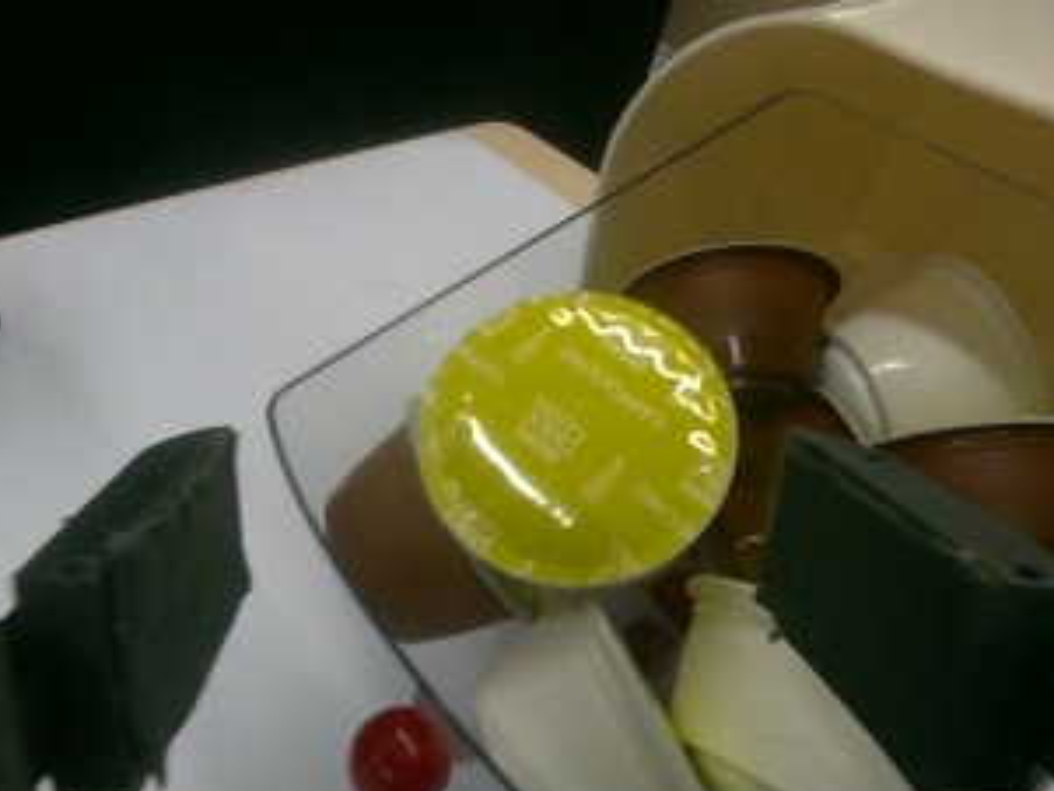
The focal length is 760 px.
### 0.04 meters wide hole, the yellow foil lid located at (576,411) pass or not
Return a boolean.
False

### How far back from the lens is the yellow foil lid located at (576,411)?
12.7 centimeters.

